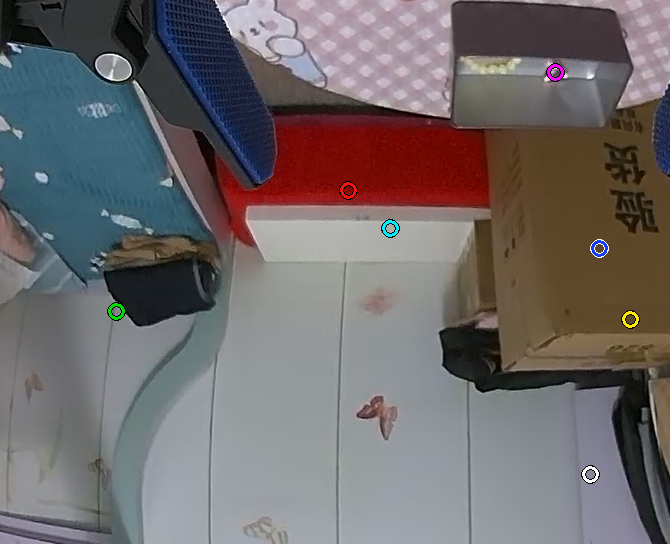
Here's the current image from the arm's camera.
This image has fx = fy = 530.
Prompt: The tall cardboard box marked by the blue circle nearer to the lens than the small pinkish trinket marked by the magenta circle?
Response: no

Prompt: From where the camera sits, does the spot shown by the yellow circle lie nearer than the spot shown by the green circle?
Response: yes

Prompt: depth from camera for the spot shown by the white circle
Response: 1.42 metres

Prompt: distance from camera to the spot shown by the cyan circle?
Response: 1.53 metres

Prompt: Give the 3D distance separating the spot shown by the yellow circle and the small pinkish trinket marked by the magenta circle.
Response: 0.64 metres

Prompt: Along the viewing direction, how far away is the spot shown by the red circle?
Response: 1.45 metres

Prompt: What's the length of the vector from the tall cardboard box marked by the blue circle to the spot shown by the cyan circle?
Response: 0.68 metres

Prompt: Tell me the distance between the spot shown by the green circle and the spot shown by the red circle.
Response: 0.93 metres

